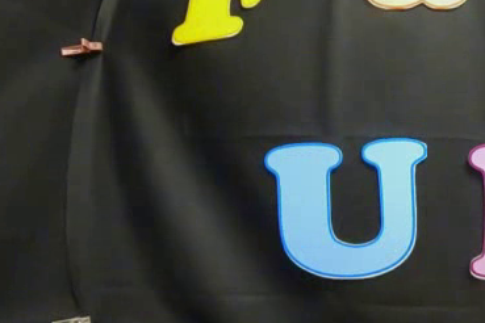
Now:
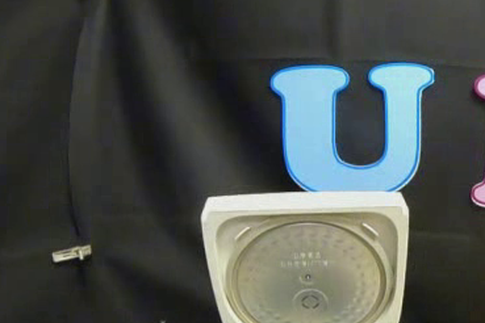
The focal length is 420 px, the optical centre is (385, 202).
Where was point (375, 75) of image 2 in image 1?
[368, 151]
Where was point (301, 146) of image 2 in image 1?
[298, 225]
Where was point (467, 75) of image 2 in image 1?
[460, 147]
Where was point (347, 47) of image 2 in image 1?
[340, 123]
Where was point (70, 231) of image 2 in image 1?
[69, 302]
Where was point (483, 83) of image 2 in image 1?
[476, 154]
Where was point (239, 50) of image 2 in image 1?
[233, 127]
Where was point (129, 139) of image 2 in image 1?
[126, 213]
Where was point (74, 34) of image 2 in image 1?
[69, 102]
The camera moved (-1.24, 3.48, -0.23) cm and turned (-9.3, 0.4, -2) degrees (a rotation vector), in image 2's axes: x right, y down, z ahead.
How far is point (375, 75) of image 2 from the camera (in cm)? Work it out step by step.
Same point in image 1: (368, 151)
Lens distortion: too large to triangulate
Depth by eye ~ 80.7 cm
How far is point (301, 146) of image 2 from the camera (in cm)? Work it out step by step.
Same point in image 1: (298, 225)
Lens distortion: too large to triangulate
Depth by eye ~ 83.2 cm
